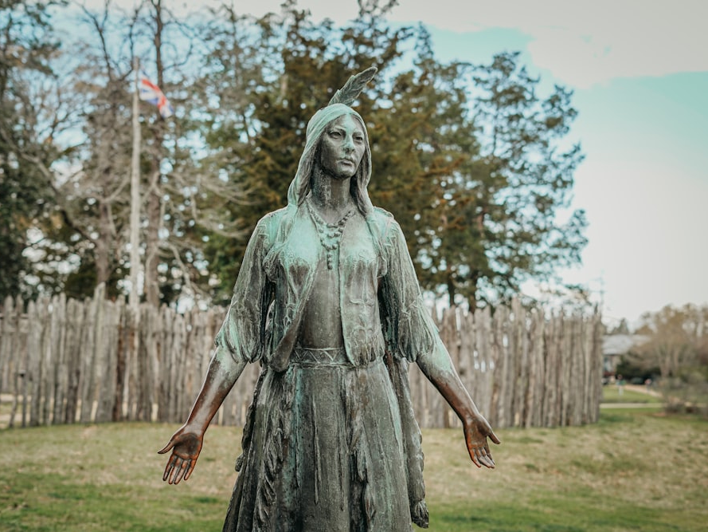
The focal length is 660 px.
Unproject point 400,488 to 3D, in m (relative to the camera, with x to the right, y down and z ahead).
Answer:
(0.20, 0.94, 2.80)

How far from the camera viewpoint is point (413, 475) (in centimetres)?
294

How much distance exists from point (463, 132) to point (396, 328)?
25.9m

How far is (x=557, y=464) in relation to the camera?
10.4 meters

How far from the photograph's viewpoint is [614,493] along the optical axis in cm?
908

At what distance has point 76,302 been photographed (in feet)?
40.6

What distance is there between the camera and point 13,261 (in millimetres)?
23280

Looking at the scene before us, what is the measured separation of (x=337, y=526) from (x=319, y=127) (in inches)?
67.1

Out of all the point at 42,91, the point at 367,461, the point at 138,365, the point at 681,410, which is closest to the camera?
the point at 367,461

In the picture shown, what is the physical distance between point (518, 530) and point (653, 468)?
4589 mm

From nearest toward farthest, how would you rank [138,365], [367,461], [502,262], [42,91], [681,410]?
[367,461] → [138,365] → [681,410] → [42,91] → [502,262]

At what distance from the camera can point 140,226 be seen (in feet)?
88.5

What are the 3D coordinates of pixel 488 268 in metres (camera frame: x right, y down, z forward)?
(5.27, 0.09, 25.89)

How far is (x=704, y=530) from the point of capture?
720 cm

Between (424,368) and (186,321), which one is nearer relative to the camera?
(424,368)

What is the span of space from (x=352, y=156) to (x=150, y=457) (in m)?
8.19

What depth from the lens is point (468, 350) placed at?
12828 millimetres

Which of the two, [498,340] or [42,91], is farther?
[42,91]

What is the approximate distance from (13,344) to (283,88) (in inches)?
458

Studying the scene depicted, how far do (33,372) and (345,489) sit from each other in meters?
10.8

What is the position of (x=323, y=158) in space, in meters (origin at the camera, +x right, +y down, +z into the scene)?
(-0.14, -0.48, 2.98)

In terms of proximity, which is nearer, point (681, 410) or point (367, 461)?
point (367, 461)

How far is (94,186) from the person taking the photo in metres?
23.1
